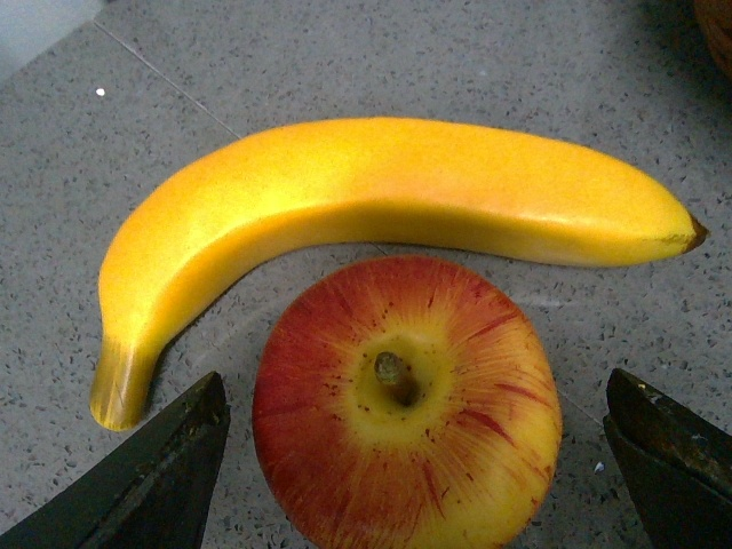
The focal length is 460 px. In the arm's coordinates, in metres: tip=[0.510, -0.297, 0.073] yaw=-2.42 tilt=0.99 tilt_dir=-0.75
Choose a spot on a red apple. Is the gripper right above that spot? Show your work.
Red apple: at (406, 400)
Going straight down, the gripper lands at: (405, 377)
Error right in the picture: about 0.000 m
Error up in the picture: about -0.007 m
Picture right, in the arm's axes = (cos(yaw), sin(yaw)) = (cos(-2.42), sin(-2.42)) = (-0.751, -0.661)
Picture up, in the arm's axes = (-sin(yaw), cos(yaw)) = (0.661, -0.751)
Move = error right * picture right + error up * picture up = 0.000 * (-0.751, -0.661) + (-0.007) * (0.661, -0.751) = (-0.005, 0.005) m
Target = tip + move = (0.510, -0.297) + (-0.005, 0.005) = (0.505, -0.292) m
Distance to move = sqrt((-0.005)^2 + 0.005^2) = 0.007 m
Lined up (within 0.02 m)? 0.007 < 0.02, so yes
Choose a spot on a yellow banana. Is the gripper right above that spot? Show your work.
Yellow banana: at (379, 199)
Going straight down, the gripper lands at: (405, 377)
Error right in the picture: about -0.007 m
Error up in the picture: about 0.057 m
Picture right, in the arm's axes = (cos(yaw), sin(yaw)) = (cos(-2.42), sin(-2.42)) = (-0.751, -0.661)
Picture up, in the arm's axes = (-sin(yaw), cos(yaw)) = (0.661, -0.751)
Move = error right * picture right + error up * picture up = -0.007 * (-0.751, -0.661) + 0.057 * (0.661, -0.751) = (0.043, -0.038) m
Target = tip + move = (0.510, -0.297) + (0.043, -0.038) = (0.553, -0.335) m
Distance to move = sqrt(0.043^2 + (-0.038)^2) = 0.057 m
Lined up (within 0.02 m)? 0.057 >= 0.02, so no
